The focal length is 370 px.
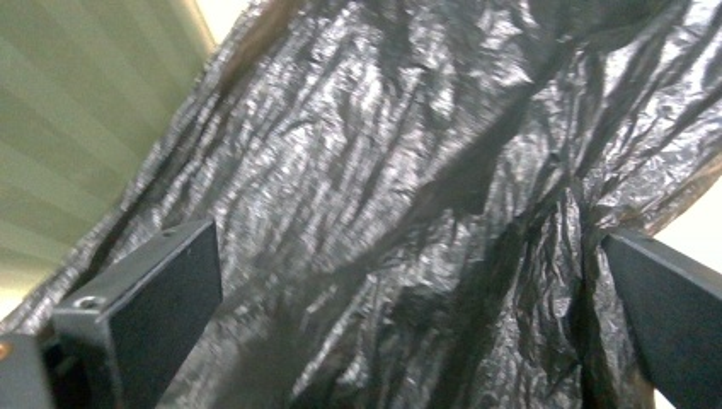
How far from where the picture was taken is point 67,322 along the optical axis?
0.05 m

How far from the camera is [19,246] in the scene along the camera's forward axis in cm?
13.1
